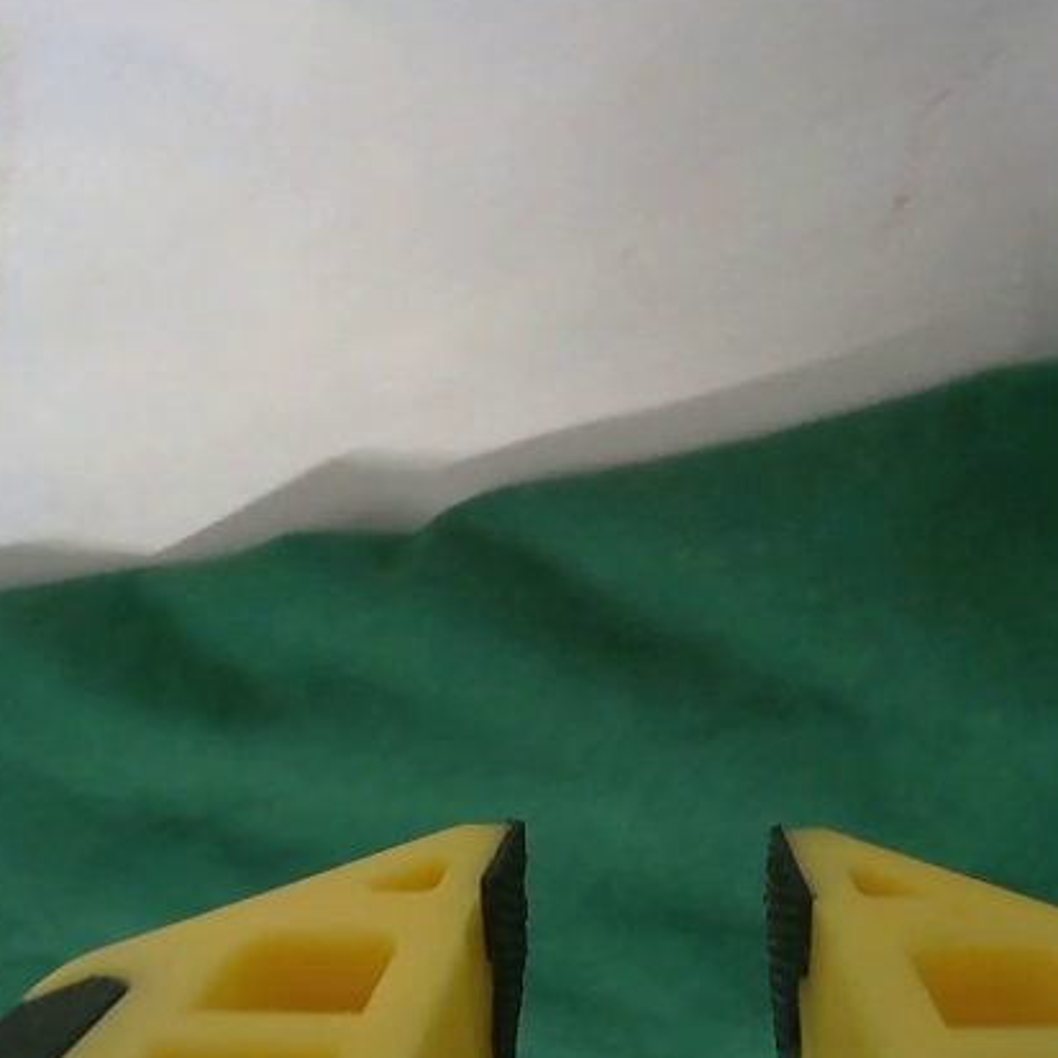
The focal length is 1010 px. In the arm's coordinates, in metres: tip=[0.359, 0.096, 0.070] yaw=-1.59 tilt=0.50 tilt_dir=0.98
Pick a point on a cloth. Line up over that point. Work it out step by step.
Cloth: pixel (972, 593)
Where the gripper would land: (796, 697)
Error right in the picture ≈ 0.022 m
Error up in the picture ≈ 0.017 m
Picture right, in the arm's axes = (cos(yaw), sin(yaw)) = (cos(-1.59), sin(-1.59)) = (-0.019, -1.000)
Picture up, in the arm's axes = (-sin(yaw), cos(yaw)) = (1.000, -0.019)
Move = error right · picture right + error up · picture up = 0.022 · (-0.019, -1.000) + 0.017 · (1.000, -0.019) = (0.017, -0.022) m
Target = tip + move = (0.359, 0.096) + (0.017, -0.022) = (0.376, 0.074) m
Distance to move = √(0.017² + (-0.022)²) = 0.028 m
Lined up before moving (within 0.02 m)? 0.028 ≥ 0.02, so no
